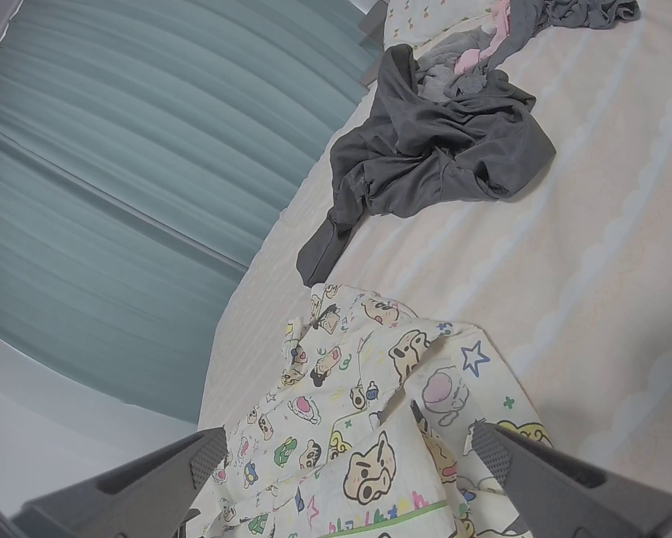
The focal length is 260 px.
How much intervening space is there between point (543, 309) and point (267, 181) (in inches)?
59.37

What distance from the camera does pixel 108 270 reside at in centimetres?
138.2

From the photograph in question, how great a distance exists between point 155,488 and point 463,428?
172 millimetres

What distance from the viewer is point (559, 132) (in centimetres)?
19.3

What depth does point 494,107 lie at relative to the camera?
0.773 ft

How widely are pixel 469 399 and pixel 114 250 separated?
75.50 inches

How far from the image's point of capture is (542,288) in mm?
155

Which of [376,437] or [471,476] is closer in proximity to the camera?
[471,476]

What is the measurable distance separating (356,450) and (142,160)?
1695 mm

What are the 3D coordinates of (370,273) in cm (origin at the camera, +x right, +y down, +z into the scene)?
(4.5, 0.5, 34.2)

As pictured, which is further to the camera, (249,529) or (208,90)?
(208,90)

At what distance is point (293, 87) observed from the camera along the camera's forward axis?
1.309 meters

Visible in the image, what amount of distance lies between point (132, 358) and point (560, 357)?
2.362 meters

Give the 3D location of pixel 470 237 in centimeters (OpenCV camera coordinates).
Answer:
(12.8, -3.3, 23.6)

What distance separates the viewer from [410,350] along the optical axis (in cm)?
19.5

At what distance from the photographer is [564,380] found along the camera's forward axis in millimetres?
114

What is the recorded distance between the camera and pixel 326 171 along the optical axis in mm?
916

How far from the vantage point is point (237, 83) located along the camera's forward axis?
1220 mm

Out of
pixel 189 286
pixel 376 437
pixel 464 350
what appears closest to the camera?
pixel 376 437

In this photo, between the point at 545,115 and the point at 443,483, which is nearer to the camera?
the point at 443,483

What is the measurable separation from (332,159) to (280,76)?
1.290 metres

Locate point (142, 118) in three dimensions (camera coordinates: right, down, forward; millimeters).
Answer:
(-1043, -842, 1138)

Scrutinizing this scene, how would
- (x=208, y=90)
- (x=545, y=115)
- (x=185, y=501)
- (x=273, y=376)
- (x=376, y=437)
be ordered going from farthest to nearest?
(x=208, y=90)
(x=273, y=376)
(x=545, y=115)
(x=376, y=437)
(x=185, y=501)
